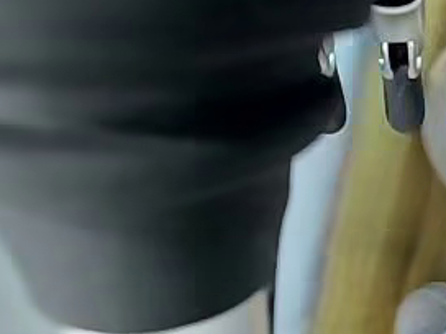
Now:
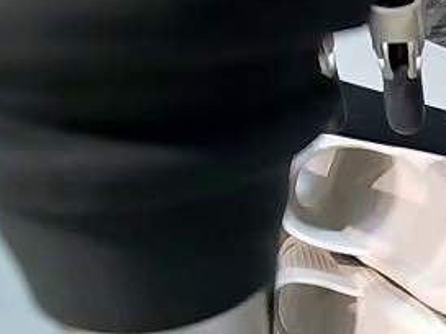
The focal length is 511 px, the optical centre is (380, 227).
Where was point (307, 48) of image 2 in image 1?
on the gripper
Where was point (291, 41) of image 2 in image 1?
on the gripper
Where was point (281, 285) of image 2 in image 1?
out of view
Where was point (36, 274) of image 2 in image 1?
on the gripper
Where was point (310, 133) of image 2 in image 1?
on the gripper
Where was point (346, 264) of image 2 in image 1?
out of view
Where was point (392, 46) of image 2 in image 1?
on the gripper
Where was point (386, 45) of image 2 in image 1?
on the gripper
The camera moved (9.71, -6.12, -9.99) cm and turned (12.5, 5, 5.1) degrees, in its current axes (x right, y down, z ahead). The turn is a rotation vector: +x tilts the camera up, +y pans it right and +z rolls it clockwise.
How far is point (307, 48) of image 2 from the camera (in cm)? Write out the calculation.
Same point in image 1: it moves with the camera, so can't triangulate
Depth by eye ≈ 5.8 cm
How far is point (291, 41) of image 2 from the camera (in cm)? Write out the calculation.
Same point in image 1: it moves with the camera, so can't triangulate
Depth by eye ≈ 5.5 cm
